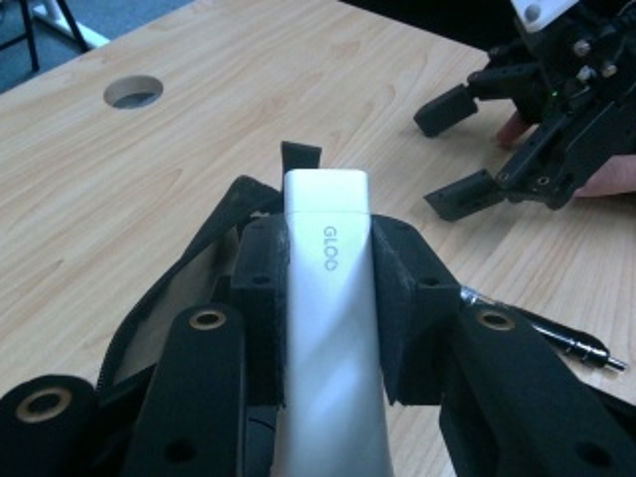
Distance, the white glue stick at pixel (328, 299) to the spot at (472, 237)?
(A) 0.084 m
(B) 0.054 m
(C) 0.130 m
(D) 0.202 m
(D)
Distance, the spot at (295, 213) to the spot at (340, 342)?
(A) 0.058 m
(B) 0.033 m
(C) 0.176 m
(D) 0.101 m
(B)
Distance, the spot at (503, 299) to the spot at (428, 332)?
(A) 0.387 m
(B) 0.191 m
(B)
Distance, the spot at (330, 118) to the spot at (408, 448)?
(A) 0.455 m
(B) 0.240 m
(C) 0.864 m
(B)
How far does the camera sit from the white glue stick at pixel (328, 299)?
(A) 0.193 m
(B) 0.097 m
(B)
I'd like to know which is nearer the camera: the spot at (408, 448) or the spot at (503, 299).
(A) the spot at (503, 299)
(B) the spot at (408, 448)
(B)
is the spot at (295, 213) closer than 0.072 m to the camera
(A) No
(B) Yes
(A)
